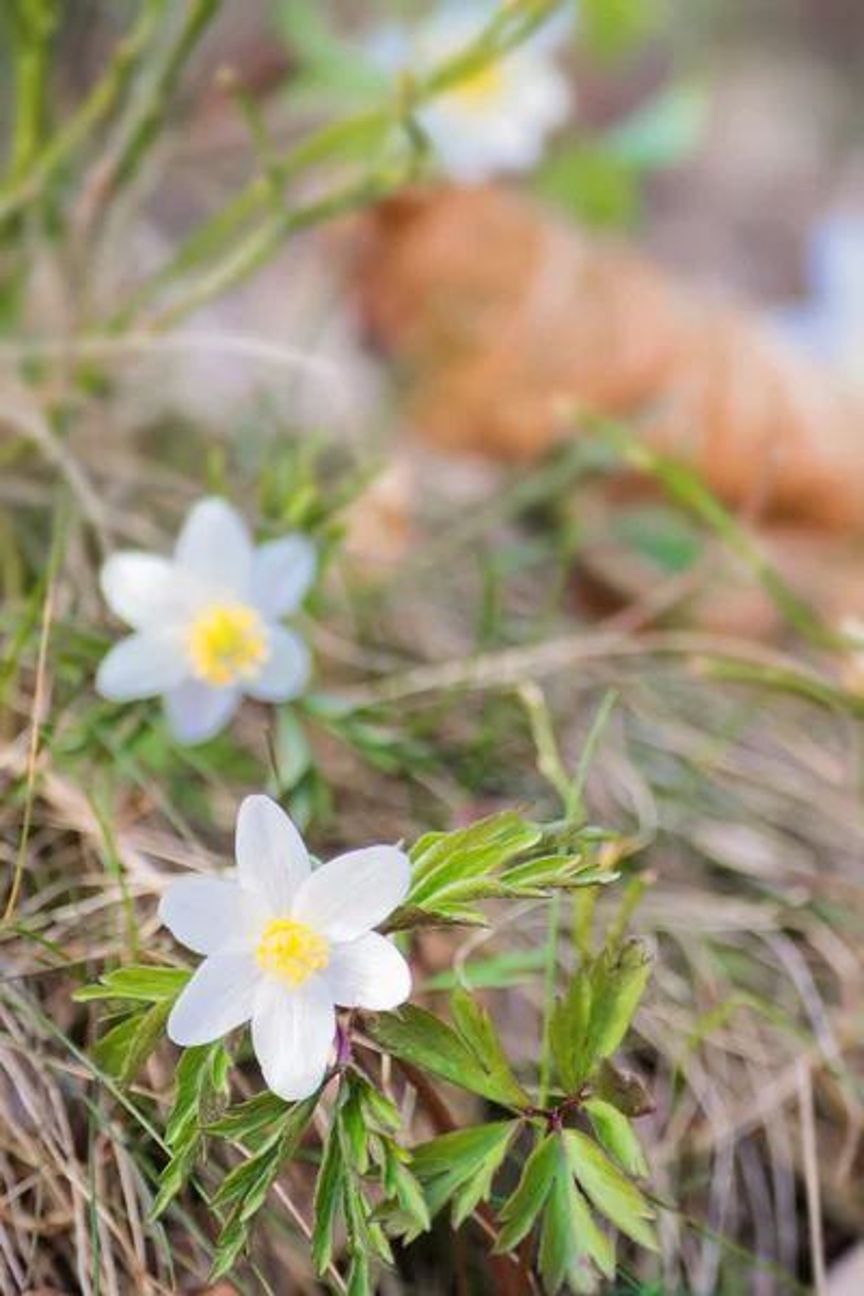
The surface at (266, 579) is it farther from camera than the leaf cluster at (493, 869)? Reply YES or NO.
YES
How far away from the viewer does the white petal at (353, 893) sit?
roughly 22.6 cm
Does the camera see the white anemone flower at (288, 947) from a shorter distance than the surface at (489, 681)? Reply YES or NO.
YES
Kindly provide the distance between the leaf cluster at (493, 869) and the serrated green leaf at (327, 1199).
roughly 4.3 cm
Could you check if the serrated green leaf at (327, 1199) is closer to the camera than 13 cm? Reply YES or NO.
NO
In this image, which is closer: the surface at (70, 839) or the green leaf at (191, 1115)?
the green leaf at (191, 1115)
